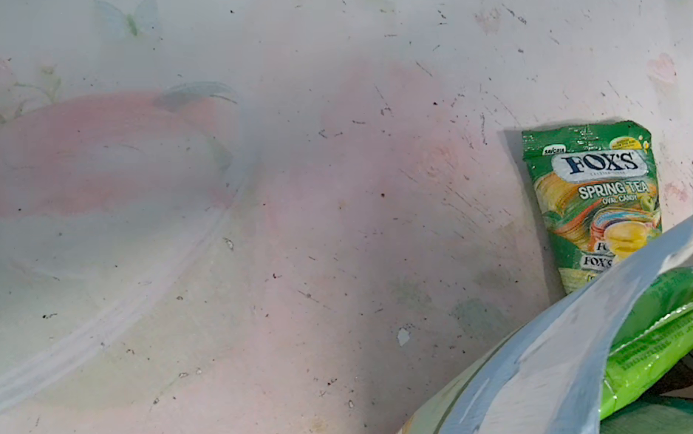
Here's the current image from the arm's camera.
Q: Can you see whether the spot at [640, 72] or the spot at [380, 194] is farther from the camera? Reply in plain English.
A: Between the spot at [640, 72] and the spot at [380, 194], the one lying at greater depth is the spot at [640, 72].
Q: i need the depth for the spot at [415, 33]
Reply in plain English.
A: The spot at [415, 33] appears at a camera distance of 45.2 centimeters.
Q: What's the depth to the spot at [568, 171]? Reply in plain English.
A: The distance from the camera to the spot at [568, 171] is 39.4 centimeters.
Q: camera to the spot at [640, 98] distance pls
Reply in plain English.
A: In this image, the depth of the spot at [640, 98] is roughly 46.4 centimeters.
